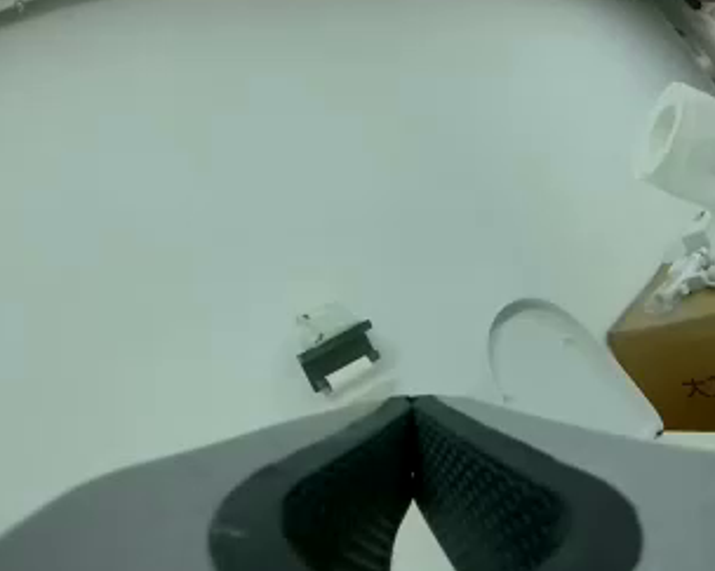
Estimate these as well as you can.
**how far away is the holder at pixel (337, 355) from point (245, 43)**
101.3 centimeters

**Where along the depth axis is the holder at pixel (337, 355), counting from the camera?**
85.6 centimeters

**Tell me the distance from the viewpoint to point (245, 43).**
98.6 centimeters

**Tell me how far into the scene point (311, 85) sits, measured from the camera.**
100.2 centimeters

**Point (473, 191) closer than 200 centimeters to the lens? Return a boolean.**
True

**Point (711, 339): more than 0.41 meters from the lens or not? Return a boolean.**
True

